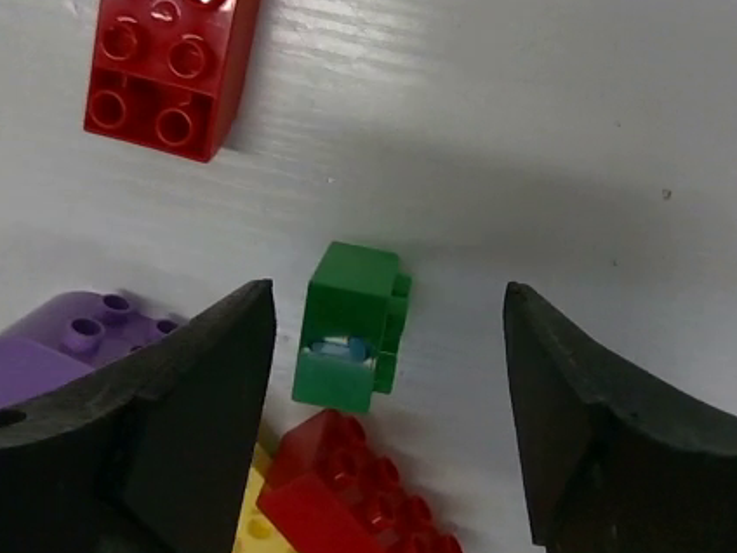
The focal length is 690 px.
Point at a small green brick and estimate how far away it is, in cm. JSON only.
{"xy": [351, 322], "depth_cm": 15.8}
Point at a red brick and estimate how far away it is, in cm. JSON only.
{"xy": [176, 6], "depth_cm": 15.4}
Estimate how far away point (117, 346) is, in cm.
17.4
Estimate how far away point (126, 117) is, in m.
0.158
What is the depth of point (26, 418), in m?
0.075
